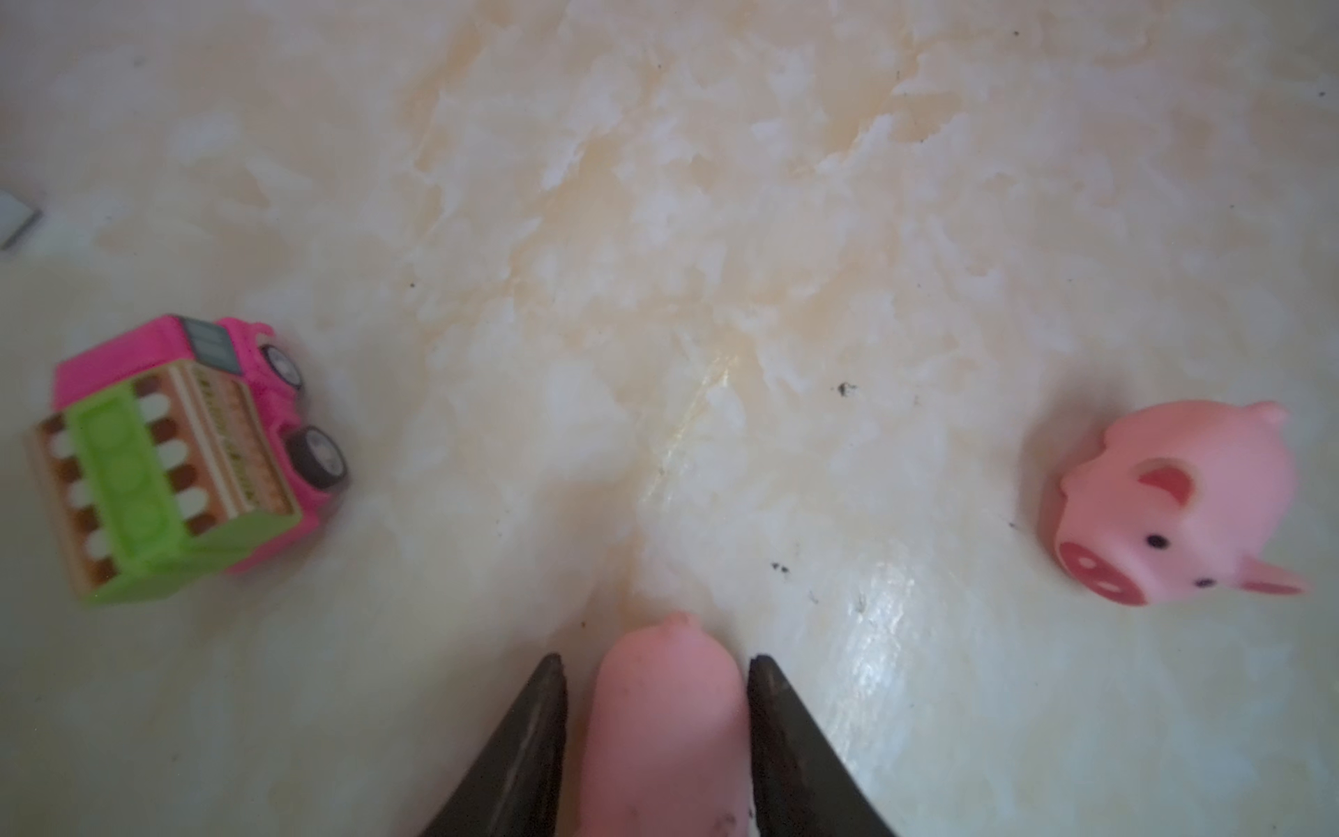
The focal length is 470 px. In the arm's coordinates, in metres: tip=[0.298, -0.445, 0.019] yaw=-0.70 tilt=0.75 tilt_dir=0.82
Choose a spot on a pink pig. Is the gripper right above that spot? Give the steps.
Pink pig: at (667, 724)
Where the gripper would land: (655, 679)
Offset right in the image ≈ 0.002 m
Offset up in the image ≈ -0.004 m
Image right, in the arm's axes = (cos(yaw), sin(yaw)) = (cos(-0.70), sin(-0.70)) = (0.765, -0.644)
Image up, in the arm's axes = (-sin(yaw), cos(yaw)) = (0.644, 0.765)
Move = offset right × image right + offset up × image up = 0.002 × (0.765, -0.644) + (-0.004) × (0.644, 0.765) = (-0.001, -0.004) m
New position = tip + move = (0.298, -0.445) + (-0.001, -0.004) = (0.297, -0.449) m
Distance to move = √((-0.001)² + (-0.004)²) = 0.004 m
Lined up (within 0.02 m)? 0.004 < 0.02, so yes
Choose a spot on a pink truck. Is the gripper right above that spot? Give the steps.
Pink truck: at (189, 457)
Where the gripper would land: (655, 679)
Offset right in the image ≈ -0.075 m
Offset up in the image ≈ 0.036 m
Image right, in the arm's axes = (cos(yaw), sin(yaw)) = (cos(-0.70), sin(-0.70)) = (0.765, -0.644)
Image up, in the arm's axes = (-sin(yaw), cos(yaw)) = (0.644, 0.765)
Move = offset right × image right + offset up × image up = -0.075 × (0.765, -0.644) + 0.036 × (0.644, 0.765) = (-0.034, 0.076) m
New position = tip + move = (0.298, -0.445) + (-0.034, 0.076) = (0.264, -0.369) m
Distance to move = √((-0.034)² + 0.076²) = 0.083 m
Lined up (within 0.02 m)? 0.083 ≥ 0.02, so no
